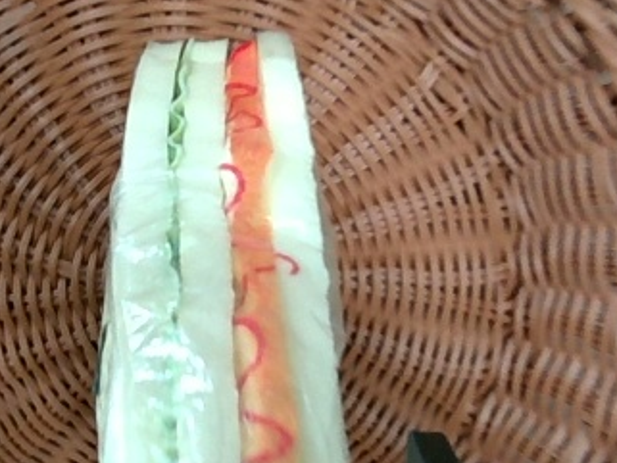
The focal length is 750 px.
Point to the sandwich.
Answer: (222, 348)
